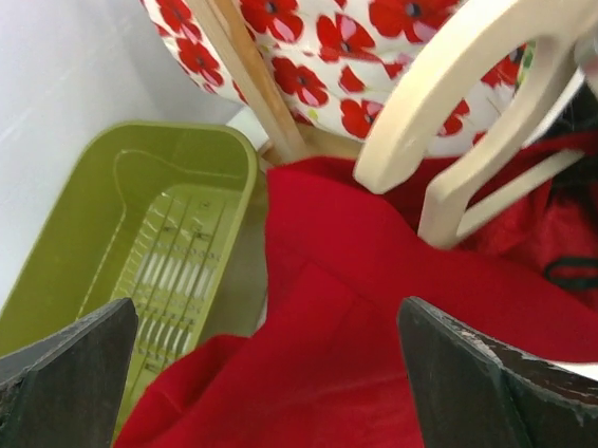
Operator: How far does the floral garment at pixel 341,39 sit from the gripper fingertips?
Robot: Something like 25.3 cm.
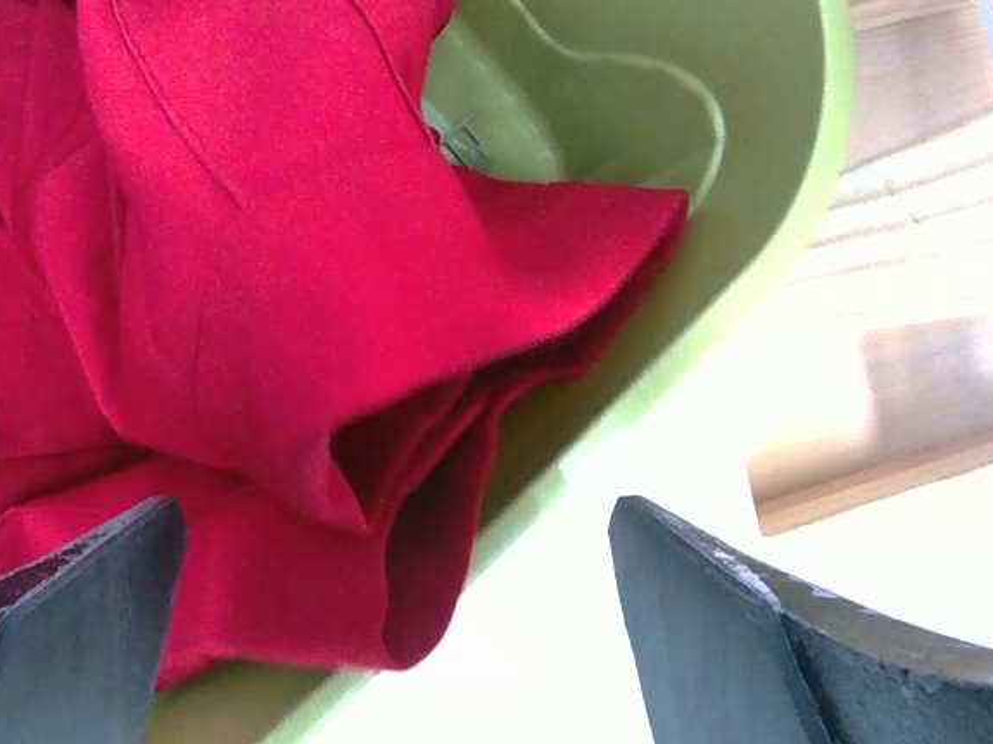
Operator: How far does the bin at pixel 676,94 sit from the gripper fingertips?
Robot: Something like 16.4 cm.
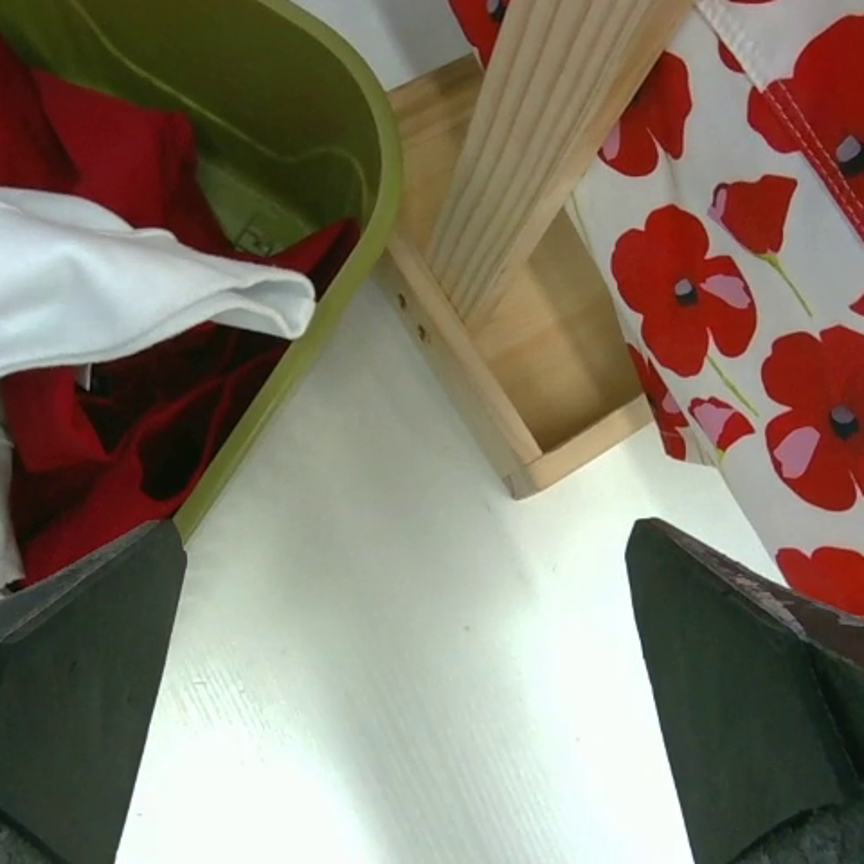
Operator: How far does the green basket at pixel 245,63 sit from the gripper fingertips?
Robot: Something like 28.5 cm.
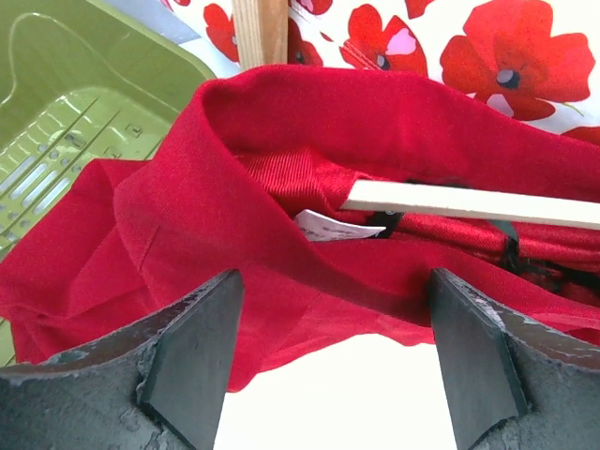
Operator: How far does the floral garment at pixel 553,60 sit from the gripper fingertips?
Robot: Something like 11.8 cm.
